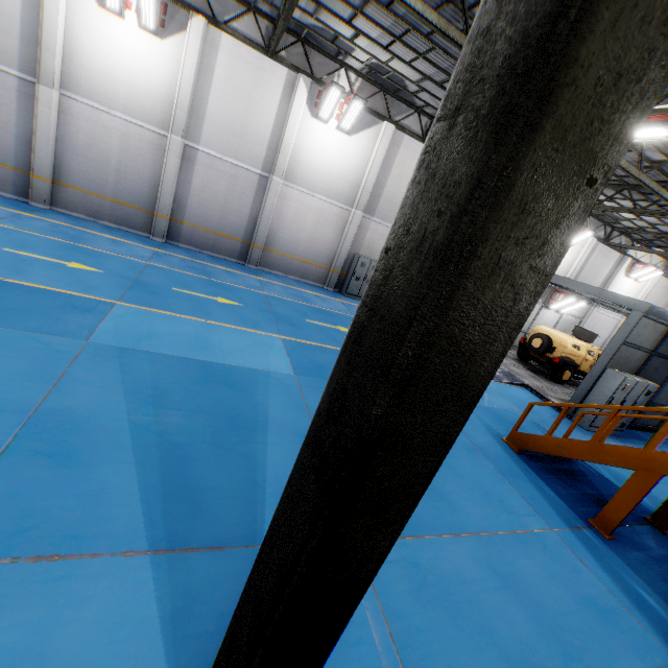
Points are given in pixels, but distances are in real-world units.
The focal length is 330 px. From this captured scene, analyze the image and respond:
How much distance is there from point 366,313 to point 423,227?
379mm

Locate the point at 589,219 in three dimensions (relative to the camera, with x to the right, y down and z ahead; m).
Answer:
(15.96, -7.15, 20.89)

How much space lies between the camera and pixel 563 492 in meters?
7.20

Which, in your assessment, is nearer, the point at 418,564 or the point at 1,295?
the point at 418,564

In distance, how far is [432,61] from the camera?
36.3 feet

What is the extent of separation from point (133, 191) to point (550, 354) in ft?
63.5

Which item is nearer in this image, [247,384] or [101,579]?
[101,579]

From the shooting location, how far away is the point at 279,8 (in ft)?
37.9

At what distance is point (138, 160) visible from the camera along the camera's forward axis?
1292cm

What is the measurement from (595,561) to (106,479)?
7.45 metres

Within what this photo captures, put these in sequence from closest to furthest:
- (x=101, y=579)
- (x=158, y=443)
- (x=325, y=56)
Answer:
1. (x=101, y=579)
2. (x=158, y=443)
3. (x=325, y=56)

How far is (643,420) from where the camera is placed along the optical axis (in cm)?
1380

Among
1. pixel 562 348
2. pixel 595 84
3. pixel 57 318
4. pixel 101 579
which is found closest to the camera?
pixel 595 84

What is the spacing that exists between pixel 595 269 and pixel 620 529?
21892 millimetres

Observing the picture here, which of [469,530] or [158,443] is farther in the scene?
[469,530]

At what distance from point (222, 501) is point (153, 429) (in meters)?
1.52

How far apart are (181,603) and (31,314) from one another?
5968 mm

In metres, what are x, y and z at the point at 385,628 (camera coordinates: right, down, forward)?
(0.53, 3.03, 3.43)

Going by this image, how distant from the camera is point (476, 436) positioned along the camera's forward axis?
26.6ft

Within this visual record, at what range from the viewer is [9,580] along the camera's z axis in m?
2.74

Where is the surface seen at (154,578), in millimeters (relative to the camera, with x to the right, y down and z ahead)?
(-1670, 2283, 3115)

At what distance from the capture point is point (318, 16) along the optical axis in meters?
11.0

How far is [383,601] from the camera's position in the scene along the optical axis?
368 cm
